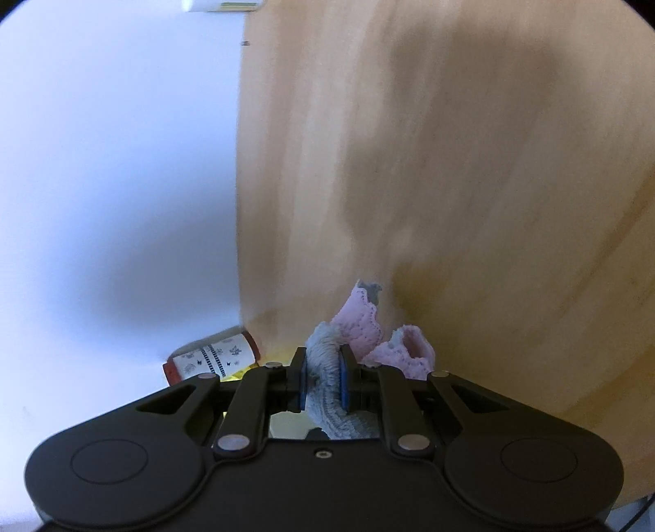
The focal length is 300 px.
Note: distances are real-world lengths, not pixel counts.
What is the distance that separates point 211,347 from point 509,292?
0.565m

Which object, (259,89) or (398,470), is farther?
(259,89)

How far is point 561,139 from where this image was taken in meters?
0.088

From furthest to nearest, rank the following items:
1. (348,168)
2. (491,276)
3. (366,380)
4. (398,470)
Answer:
(348,168)
(491,276)
(366,380)
(398,470)

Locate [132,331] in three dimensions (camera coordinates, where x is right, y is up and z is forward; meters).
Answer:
(-0.352, -0.086, 0.474)

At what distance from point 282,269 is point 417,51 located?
27.6 cm

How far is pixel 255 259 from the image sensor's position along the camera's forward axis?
422mm

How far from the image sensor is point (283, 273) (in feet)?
1.182

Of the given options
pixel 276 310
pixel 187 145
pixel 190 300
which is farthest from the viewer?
pixel 190 300

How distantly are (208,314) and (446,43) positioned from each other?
58.0cm

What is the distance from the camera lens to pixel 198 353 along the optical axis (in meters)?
0.561

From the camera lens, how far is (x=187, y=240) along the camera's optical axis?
1.406 feet

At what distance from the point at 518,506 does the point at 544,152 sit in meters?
0.133

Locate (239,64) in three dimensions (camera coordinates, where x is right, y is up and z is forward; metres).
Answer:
(-0.100, 0.262, 0.278)

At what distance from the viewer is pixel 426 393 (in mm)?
86

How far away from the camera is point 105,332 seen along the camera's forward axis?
1.423 feet

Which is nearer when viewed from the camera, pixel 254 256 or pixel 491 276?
pixel 491 276

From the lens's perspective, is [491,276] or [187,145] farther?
[187,145]

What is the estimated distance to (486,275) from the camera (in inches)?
5.78

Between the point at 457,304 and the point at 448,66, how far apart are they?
0.137 meters

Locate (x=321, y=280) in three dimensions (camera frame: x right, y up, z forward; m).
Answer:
(-0.001, 0.004, 0.292)

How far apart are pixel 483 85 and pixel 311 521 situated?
0.556 feet

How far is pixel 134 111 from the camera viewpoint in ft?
0.820
